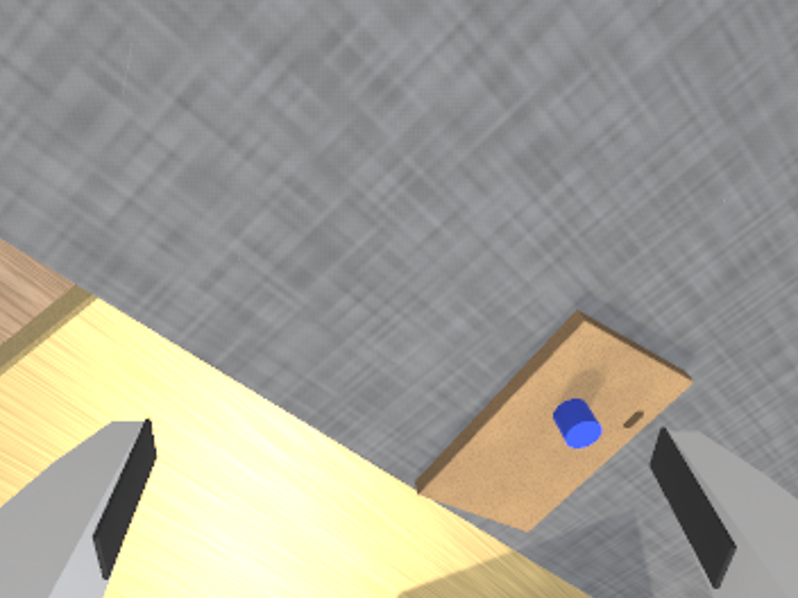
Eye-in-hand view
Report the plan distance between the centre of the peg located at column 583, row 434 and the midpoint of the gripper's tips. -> 18cm
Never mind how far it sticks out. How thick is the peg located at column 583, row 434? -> 2cm
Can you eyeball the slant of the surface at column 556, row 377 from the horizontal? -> 0 deg
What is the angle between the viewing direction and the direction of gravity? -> 36 deg
